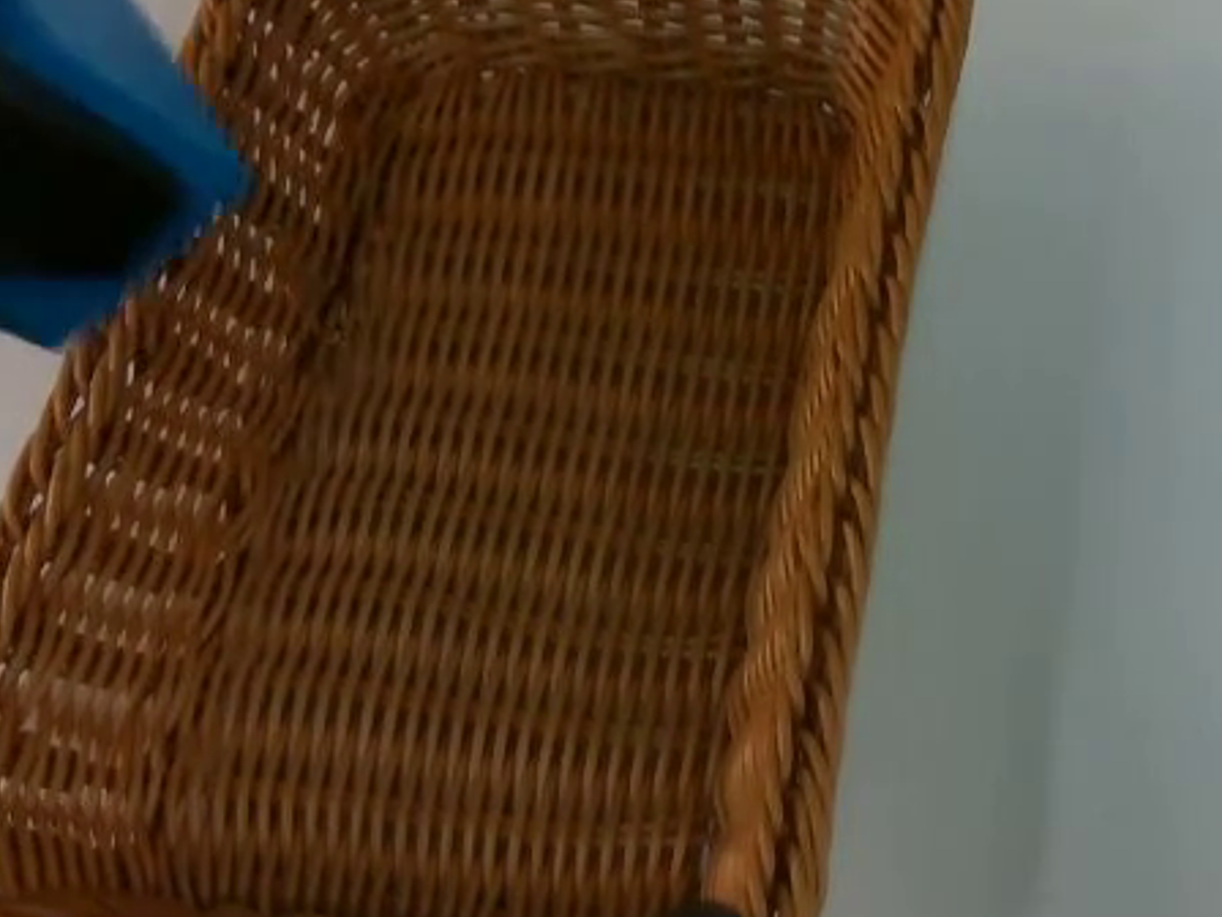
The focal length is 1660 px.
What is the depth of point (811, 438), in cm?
37.8
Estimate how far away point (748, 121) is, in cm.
45.4
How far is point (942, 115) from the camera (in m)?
0.395
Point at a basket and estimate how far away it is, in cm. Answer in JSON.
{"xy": [830, 549], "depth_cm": 35.1}
